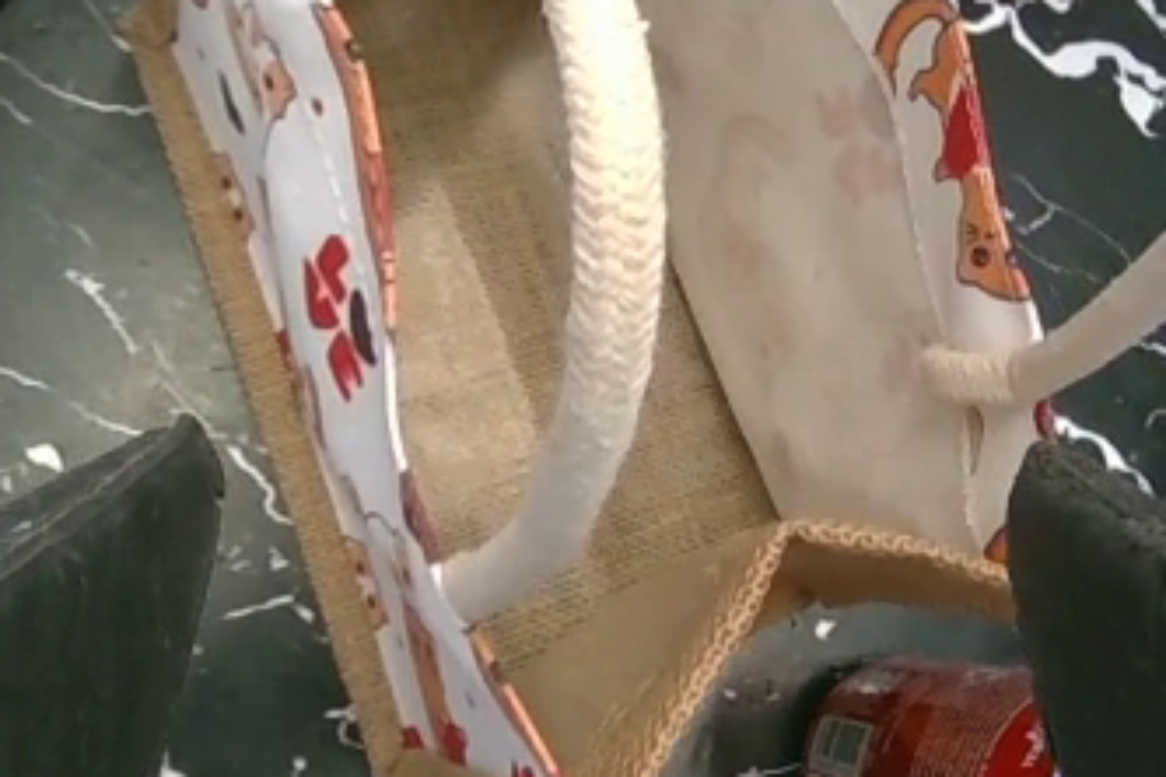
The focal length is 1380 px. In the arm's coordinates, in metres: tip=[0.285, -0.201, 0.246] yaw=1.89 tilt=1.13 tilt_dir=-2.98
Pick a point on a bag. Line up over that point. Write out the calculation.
Bag: pixel (561, 481)
Spot straight below the gripper: (570, 484)
Gap right in the picture: about 0.000 m
Gap up in the picture: about 0.001 m
Picture right, in the arm's axes = (cos(yaw), sin(yaw)) = (cos(1.89), sin(1.89)) = (-0.314, 0.949)
Picture up, in the arm's axes = (-sin(yaw), cos(yaw)) = (-0.949, -0.314)
Move = gap right * picture right + gap up * picture up = 0.000 * (-0.314, 0.949) + 0.001 * (-0.949, -0.314) = (-0.001, 0.000) m
Goal = tip + move = (0.285, -0.201) + (-0.001, 0.000) = (0.284, -0.201) m
Length of the move = sqrt((-0.001)^2 + 0.000^2) = 0.001 m
Lined up before moving (within 0.02 m)? 0.001 < 0.02, so yes
